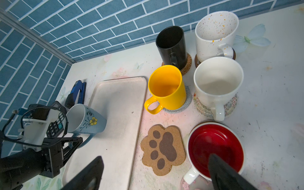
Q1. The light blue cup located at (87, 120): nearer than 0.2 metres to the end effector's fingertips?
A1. No

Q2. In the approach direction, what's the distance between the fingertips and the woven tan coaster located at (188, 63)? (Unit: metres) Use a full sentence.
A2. The approach-axis offset between the TCP and the woven tan coaster located at (188, 63) is 0.309 metres.

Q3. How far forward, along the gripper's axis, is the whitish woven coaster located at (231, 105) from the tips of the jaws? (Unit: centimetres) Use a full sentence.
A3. Measured along the approach axis, the fingertips are short of the whitish woven coaster located at (231, 105) by 16.7 centimetres.

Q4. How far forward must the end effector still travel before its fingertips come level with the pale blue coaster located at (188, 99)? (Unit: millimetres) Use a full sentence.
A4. The forward offset of the pale blue coaster located at (188, 99) from the gripper's fingertips along the gripper's pointing direction is 218 millimetres.

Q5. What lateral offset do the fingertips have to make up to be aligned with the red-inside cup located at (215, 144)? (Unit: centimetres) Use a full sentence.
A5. The off-center distance of the red-inside cup located at (215, 144) from the gripper centerline is 13.9 centimetres right.

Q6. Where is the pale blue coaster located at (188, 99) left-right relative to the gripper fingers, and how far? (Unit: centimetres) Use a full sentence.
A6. I need to move sideways to line up with the pale blue coaster located at (188, 99), and the move is 10.2 centimetres right.

